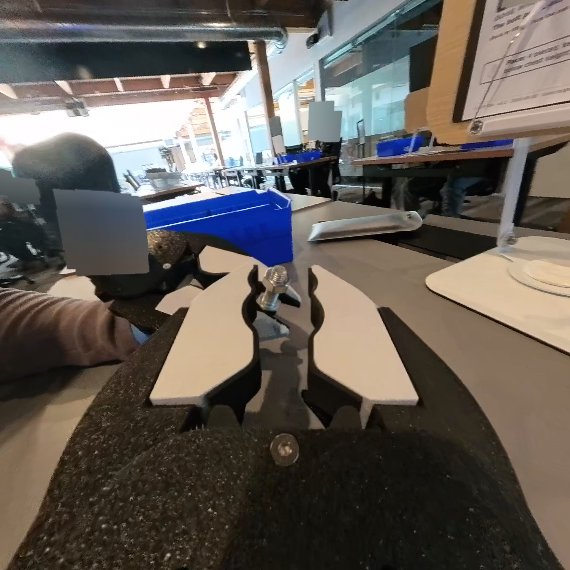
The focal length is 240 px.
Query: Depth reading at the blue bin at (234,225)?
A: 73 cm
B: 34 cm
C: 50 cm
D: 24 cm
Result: B
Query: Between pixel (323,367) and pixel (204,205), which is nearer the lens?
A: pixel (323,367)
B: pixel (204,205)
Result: A
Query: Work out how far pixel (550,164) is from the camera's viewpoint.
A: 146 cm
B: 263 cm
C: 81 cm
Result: B
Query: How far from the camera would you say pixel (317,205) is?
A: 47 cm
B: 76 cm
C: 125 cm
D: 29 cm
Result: B
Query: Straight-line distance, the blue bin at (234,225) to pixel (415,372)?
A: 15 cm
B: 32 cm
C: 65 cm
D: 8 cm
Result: B
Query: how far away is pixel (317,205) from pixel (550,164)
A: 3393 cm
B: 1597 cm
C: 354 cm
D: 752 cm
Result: C
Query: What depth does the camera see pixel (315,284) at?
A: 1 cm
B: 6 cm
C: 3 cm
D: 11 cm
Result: D
